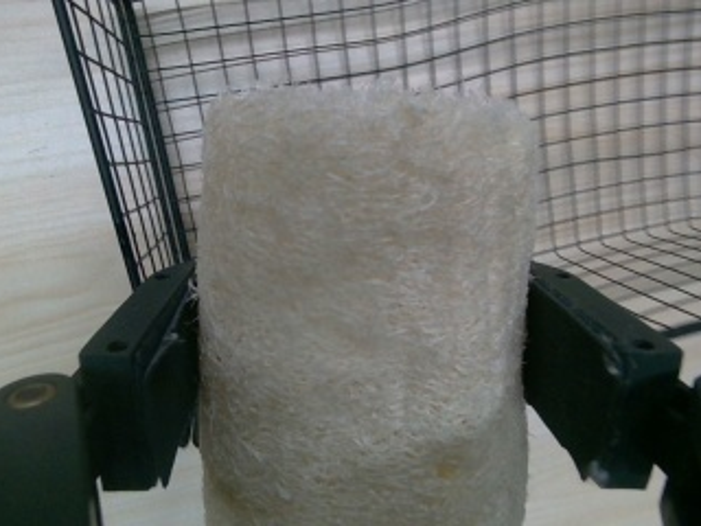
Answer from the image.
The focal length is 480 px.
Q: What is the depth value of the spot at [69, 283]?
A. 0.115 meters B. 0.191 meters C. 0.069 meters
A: B. 0.191 meters
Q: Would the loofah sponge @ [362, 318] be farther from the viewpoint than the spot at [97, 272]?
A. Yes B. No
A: B. No
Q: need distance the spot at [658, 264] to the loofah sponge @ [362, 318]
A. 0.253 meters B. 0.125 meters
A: A. 0.253 meters
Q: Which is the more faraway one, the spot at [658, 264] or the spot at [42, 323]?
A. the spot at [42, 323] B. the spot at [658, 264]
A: B. the spot at [658, 264]
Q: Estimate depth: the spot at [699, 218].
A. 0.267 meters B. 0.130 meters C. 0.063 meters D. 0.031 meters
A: A. 0.267 meters
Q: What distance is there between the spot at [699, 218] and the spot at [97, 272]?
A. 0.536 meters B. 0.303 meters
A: B. 0.303 meters
